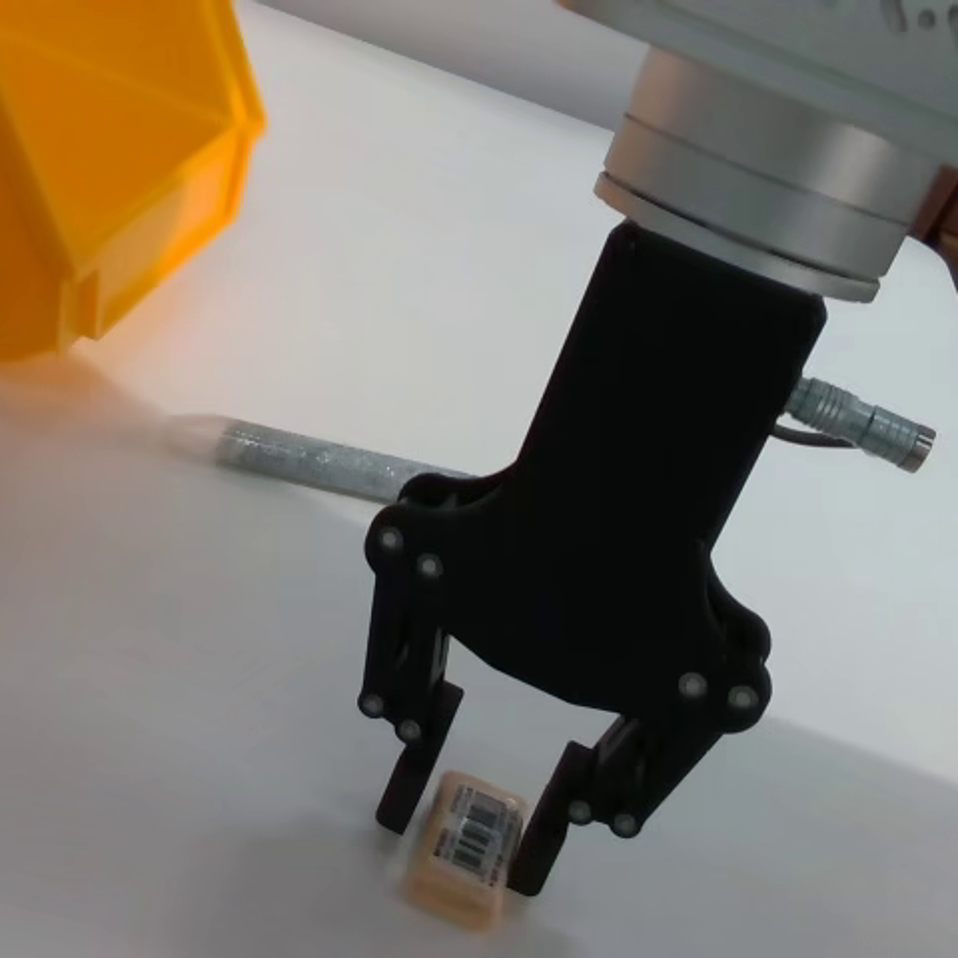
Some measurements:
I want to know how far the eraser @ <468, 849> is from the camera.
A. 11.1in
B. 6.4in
A. 11.1in
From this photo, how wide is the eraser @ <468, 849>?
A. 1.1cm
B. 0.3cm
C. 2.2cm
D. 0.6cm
C. 2.2cm
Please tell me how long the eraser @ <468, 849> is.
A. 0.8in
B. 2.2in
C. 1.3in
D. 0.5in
C. 1.3in
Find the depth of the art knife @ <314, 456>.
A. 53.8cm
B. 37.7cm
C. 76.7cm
B. 37.7cm
